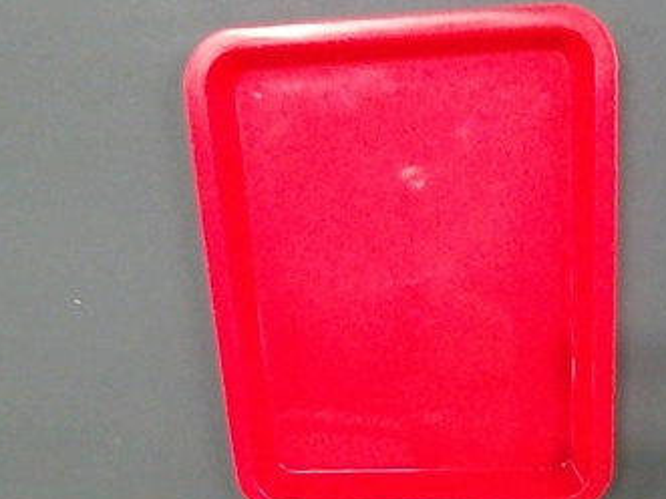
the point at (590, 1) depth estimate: 48.8 cm
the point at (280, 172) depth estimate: 53.9 cm
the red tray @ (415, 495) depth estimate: 53.7 cm
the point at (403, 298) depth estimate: 53.9 cm
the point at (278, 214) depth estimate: 54.4 cm
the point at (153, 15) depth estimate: 53.9 cm
